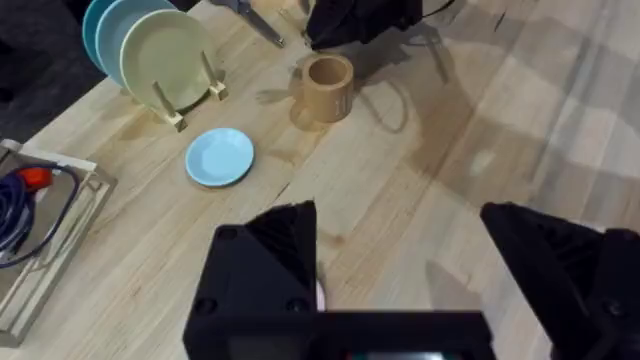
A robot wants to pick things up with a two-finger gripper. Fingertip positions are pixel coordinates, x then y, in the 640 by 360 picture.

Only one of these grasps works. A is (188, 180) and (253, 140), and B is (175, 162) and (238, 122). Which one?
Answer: A

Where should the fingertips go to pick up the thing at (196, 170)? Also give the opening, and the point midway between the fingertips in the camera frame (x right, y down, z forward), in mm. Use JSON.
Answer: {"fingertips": [[185, 176], [256, 143]], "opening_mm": 90, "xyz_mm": [-112, -28, 429]}

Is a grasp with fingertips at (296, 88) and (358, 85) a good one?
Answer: Yes

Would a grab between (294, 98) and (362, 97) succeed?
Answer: Yes

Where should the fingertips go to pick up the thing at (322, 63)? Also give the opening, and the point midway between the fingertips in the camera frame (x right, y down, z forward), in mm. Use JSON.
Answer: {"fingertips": [[295, 89], [360, 87]], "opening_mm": 79, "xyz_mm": [13, -116, 444]}

